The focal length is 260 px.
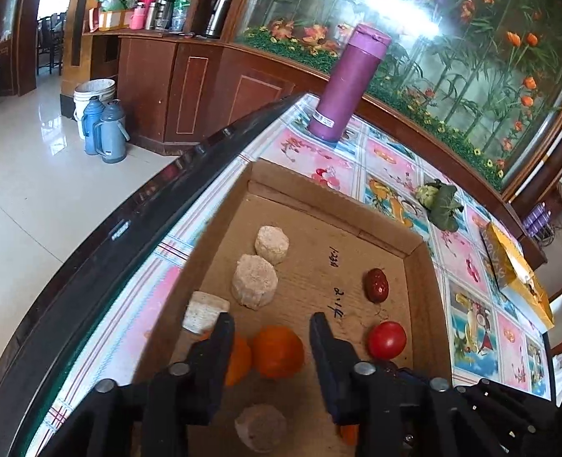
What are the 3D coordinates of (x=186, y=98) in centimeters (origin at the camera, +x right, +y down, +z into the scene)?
(-50.3, -72.4, 121.3)

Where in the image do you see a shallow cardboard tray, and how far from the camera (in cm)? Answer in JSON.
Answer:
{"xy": [315, 188], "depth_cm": 24.3}

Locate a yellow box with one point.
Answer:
(516, 271)

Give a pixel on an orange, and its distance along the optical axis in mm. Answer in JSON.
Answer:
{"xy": [277, 357], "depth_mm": 126}

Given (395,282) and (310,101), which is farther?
(310,101)

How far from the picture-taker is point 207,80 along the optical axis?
3.881 feet

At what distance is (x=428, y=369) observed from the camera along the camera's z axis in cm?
16.6

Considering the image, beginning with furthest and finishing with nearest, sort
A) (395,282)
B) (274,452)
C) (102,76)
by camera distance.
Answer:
1. (102,76)
2. (395,282)
3. (274,452)

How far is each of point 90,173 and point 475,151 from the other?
2.172 meters

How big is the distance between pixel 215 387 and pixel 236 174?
0.749ft

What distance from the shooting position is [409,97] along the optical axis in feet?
3.532

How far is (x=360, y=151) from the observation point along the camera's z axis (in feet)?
1.486

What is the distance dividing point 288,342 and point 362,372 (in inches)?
2.60

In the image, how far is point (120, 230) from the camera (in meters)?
0.177

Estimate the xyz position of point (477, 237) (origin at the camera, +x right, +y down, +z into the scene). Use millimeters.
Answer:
(430, 8, 443)

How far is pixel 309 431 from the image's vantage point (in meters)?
0.122

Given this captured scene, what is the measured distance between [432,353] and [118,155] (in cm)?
160.2

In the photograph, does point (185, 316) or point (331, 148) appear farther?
point (331, 148)

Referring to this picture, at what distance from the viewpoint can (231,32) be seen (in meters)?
1.031

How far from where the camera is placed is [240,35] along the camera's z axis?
1.058 m
